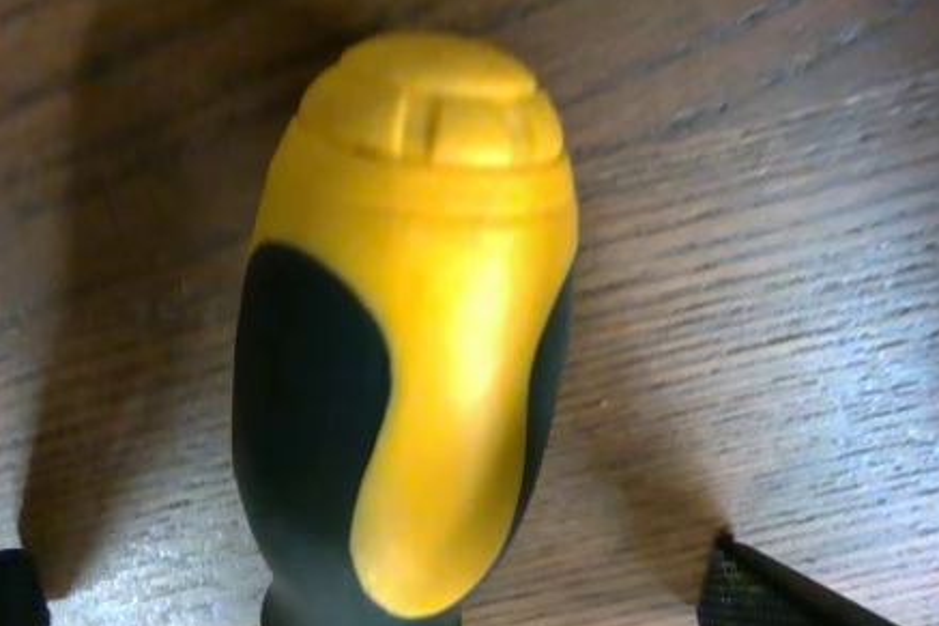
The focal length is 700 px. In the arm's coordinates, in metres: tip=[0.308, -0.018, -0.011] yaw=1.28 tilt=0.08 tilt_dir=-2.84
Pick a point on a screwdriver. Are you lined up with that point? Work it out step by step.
Screwdriver: pixel (407, 313)
Where the gripper would land: (372, 572)
Gap right in the picture ≈ 0.004 m
Gap up in the picture ≈ 0.050 m
Picture right, in the arm's axes = (cos(yaw), sin(yaw)) = (cos(1.28), sin(1.28)) = (0.287, 0.958)
Picture up, in the arm's axes = (-sin(yaw), cos(yaw)) = (-0.958, 0.287)
Move = gap right × picture right + gap up × picture up = 0.004 × (0.287, 0.958) + 0.050 × (-0.958, 0.287) = (-0.047, 0.018) m
Goal = tip + move = (0.308, -0.018) + (-0.047, 0.018) = (0.261, 0.000) m
Distance to move = √((-0.047)² + 0.018²) = 0.050 m
Lined up (within 0.02 m)? 0.050 ≥ 0.02, so no
